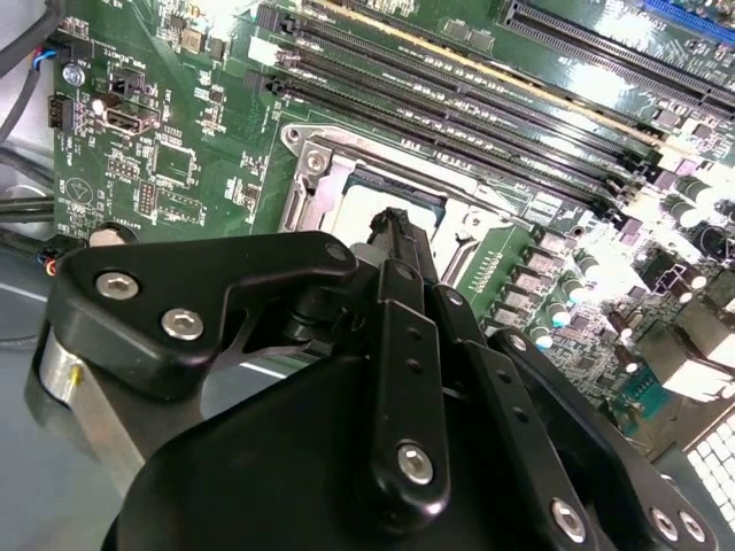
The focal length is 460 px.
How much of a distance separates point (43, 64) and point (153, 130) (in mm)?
51

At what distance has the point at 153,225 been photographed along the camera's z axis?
0.690ft

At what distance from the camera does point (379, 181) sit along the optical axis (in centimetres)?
18.8

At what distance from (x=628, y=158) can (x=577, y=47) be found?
0.05 metres

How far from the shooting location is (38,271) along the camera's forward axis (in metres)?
0.24

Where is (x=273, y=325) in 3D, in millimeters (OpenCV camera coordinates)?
(-22, 13, 111)

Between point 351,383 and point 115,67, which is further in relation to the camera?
point 115,67

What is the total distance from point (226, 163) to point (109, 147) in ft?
0.17

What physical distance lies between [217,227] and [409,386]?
15.4cm

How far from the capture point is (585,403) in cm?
11.0

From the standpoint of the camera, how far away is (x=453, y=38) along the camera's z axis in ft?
0.53

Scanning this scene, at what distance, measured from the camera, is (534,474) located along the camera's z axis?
0.235ft

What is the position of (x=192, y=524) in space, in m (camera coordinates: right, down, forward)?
(-0.020, 0.029, 0.052)

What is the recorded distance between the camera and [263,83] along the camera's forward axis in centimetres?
15.7

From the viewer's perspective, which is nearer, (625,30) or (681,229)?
(625,30)

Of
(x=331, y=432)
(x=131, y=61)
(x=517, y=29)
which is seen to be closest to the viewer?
(x=331, y=432)

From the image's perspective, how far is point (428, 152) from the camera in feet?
0.59

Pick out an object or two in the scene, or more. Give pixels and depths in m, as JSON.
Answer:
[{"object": "cpu", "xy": [364, 208], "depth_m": 0.189}]
